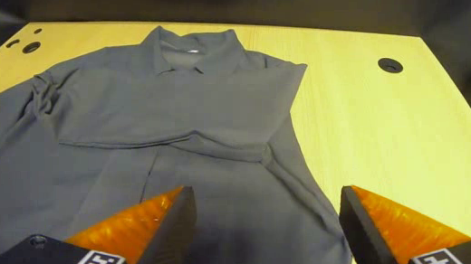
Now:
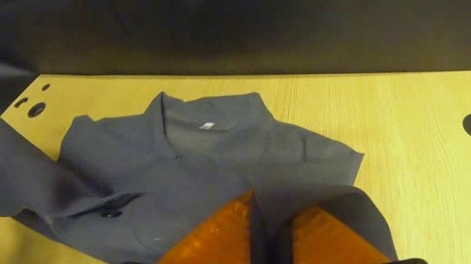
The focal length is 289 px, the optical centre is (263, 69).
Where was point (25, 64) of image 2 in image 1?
[19, 12]
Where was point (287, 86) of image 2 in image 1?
[250, 31]
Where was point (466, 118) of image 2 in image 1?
[380, 60]
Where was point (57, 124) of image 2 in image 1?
[52, 57]
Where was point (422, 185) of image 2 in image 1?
[347, 92]
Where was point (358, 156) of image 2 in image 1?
[303, 66]
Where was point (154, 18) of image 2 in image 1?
out of view
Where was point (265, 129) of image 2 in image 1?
[237, 54]
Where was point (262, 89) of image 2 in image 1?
[235, 29]
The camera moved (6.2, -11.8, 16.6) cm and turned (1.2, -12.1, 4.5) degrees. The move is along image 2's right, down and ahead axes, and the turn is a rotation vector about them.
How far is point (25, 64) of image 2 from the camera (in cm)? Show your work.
Same point in image 1: (19, 12)
Lens distortion: too large to triangulate
Depth ≈ 56.8 cm
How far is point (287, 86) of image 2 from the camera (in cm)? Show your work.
Same point in image 1: (250, 31)
Lens distortion: too large to triangulate
Depth ≈ 47.7 cm
